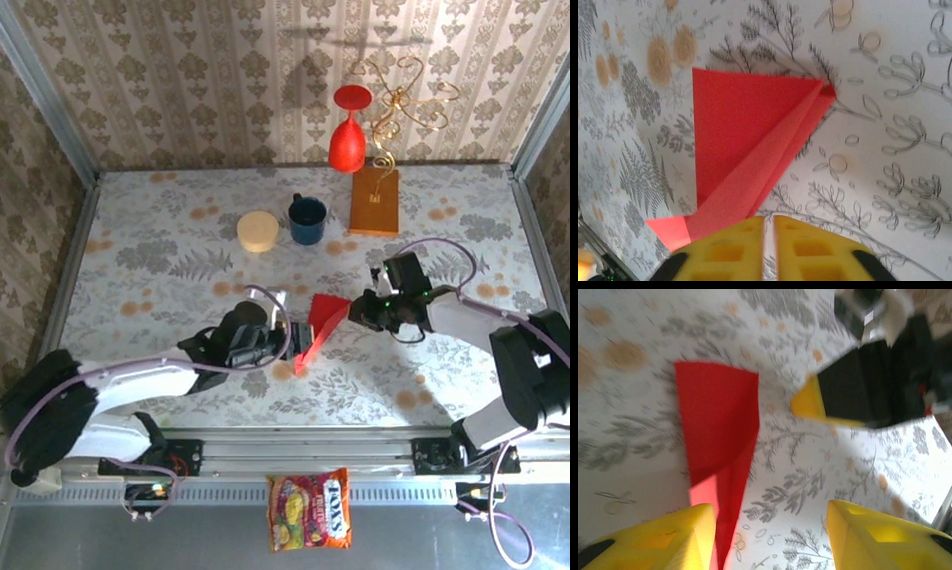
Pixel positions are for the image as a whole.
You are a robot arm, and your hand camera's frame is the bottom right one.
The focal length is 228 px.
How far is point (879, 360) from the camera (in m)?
0.17
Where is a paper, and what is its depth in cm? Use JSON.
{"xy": [718, 435], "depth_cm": 19.7}
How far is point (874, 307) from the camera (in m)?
0.18
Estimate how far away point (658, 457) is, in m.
0.17
